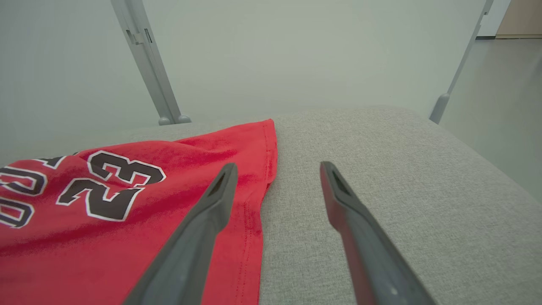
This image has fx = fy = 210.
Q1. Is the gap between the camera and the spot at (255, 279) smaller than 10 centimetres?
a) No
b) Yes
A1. a)

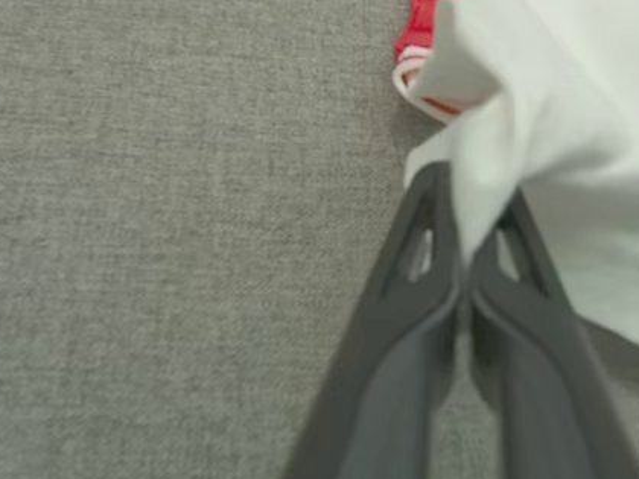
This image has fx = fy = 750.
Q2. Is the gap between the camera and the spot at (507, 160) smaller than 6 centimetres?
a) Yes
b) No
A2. b)

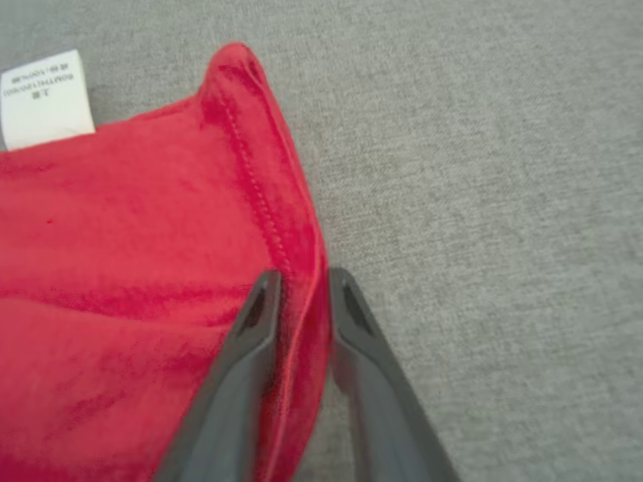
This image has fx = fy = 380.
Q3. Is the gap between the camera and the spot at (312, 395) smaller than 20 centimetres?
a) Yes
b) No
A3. a)

